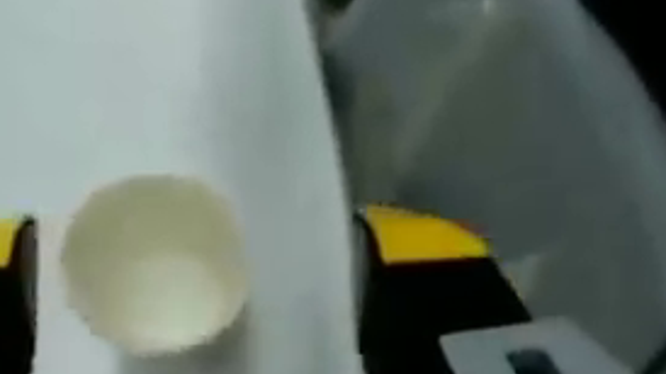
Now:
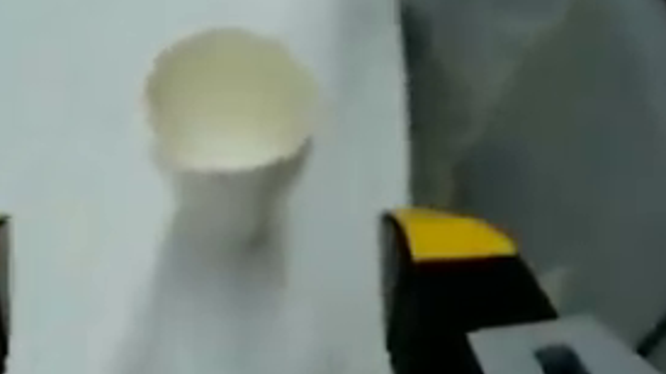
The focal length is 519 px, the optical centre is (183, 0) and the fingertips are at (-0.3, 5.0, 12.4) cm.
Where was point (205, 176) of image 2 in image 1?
[148, 360]
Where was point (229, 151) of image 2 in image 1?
[168, 325]
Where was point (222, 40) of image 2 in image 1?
[142, 200]
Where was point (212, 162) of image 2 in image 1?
[152, 341]
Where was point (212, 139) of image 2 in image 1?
[147, 314]
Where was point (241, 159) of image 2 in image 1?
[182, 331]
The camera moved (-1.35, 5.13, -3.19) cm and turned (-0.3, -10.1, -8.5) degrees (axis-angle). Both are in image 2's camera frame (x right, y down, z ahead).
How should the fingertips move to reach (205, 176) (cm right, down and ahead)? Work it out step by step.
In image 1: (148, 360)
Lens distortion: too large to triangulate
Estimated depth ≈ 18.7 cm
Right of the camera ≈ 0.8 cm
Down from the camera ≈ 6.6 cm
Offset = (right, down, depth) - fingertips = (0.8, 6.6, 18.7) - (-0.3, 5.0, 12.4) = (1.1, 1.6, 6.3) cm
Between the fingers? no
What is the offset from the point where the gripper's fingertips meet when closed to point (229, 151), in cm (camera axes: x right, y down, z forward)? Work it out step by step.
In image 1: (168, 325)
Lens distortion: too large to triangulate
Estimated depth ≈ 19.9 cm
Right of the camera ≈ 1.8 cm
Down from the camera ≈ 6.0 cm
Offset = (right, down, depth) - fingertips = (1.8, 6.0, 19.9) - (-0.3, 5.0, 12.4) = (2.1, 1.0, 7.5) cm
Between the fingers? no
